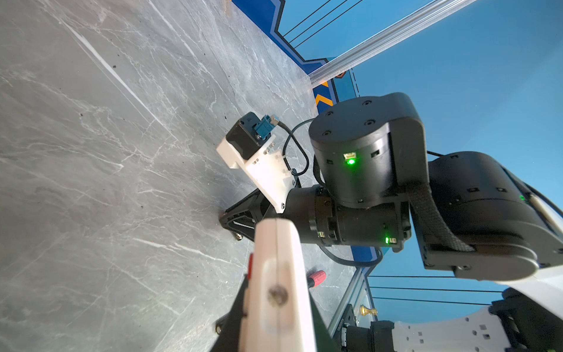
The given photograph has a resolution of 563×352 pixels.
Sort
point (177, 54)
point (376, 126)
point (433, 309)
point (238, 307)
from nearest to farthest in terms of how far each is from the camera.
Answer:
point (238, 307)
point (376, 126)
point (177, 54)
point (433, 309)

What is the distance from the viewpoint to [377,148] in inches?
5.12

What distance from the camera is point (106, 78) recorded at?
191mm

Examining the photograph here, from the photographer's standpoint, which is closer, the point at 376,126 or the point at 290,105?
the point at 376,126

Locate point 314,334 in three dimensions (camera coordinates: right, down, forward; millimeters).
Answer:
(10, 46, 63)

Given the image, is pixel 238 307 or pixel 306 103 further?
pixel 306 103

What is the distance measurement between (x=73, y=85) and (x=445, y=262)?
1.095 feet

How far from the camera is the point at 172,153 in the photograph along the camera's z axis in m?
0.234

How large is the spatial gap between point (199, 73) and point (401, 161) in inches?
11.72

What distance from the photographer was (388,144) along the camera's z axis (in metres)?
0.133

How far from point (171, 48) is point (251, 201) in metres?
0.226

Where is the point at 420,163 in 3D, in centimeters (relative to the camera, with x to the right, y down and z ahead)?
(9.2, -0.8, 13.6)

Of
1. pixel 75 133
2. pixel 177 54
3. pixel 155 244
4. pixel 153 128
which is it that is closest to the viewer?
pixel 75 133

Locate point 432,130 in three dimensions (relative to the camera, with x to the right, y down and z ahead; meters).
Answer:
(0.487, -0.138, 0.658)

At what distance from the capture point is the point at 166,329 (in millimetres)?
190

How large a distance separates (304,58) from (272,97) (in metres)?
0.352

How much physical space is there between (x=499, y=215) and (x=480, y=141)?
647 mm

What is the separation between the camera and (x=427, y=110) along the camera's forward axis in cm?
66.4

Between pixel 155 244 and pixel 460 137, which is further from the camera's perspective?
pixel 460 137

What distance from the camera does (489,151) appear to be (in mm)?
595

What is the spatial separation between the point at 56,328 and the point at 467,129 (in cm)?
89.3

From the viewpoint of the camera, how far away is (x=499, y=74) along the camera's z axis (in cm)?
57.9

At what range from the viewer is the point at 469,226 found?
143 mm
